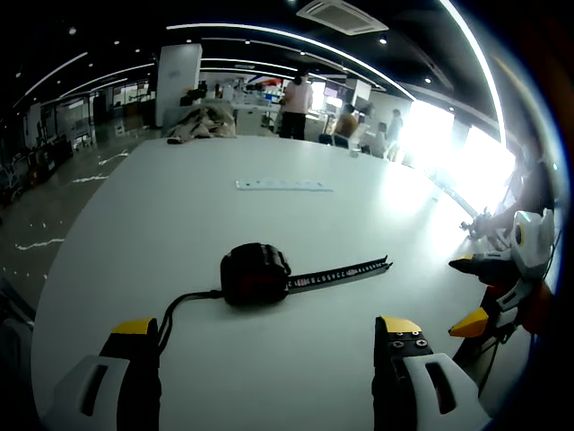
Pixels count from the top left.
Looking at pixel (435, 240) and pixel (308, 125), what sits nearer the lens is pixel (435, 240).
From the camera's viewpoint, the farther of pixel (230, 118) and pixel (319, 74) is pixel (319, 74).
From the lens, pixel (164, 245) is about 0.296 m away.
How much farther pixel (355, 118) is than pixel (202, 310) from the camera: 2.377 m.
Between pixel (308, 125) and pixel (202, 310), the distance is 3.490 m.
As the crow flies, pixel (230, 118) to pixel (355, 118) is 2.590 m.
